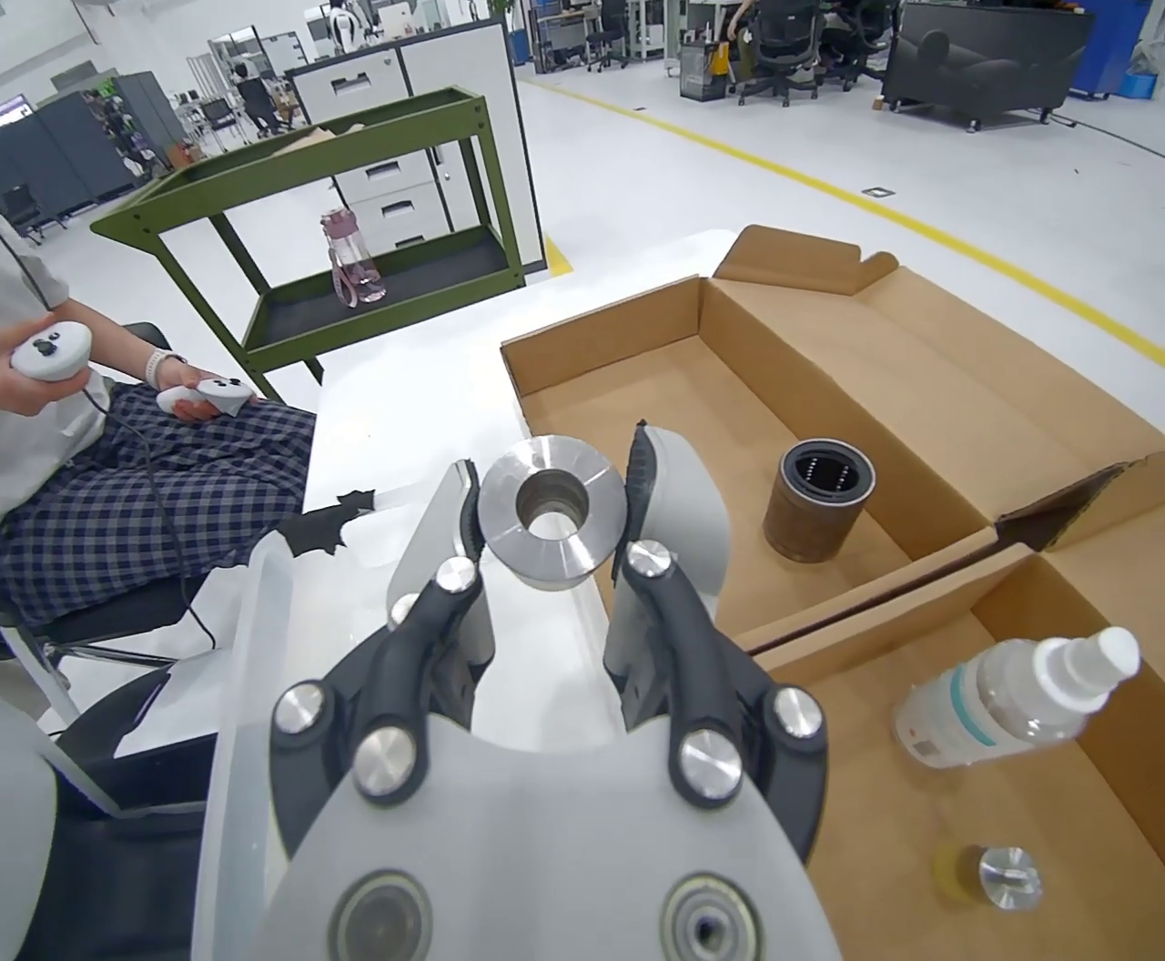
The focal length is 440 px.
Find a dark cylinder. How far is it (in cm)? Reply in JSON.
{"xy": [819, 471], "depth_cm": 26.8}
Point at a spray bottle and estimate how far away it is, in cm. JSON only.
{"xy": [985, 705], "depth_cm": 15.1}
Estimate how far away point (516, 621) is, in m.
0.308
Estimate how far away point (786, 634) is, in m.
0.206
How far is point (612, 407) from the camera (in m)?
0.419
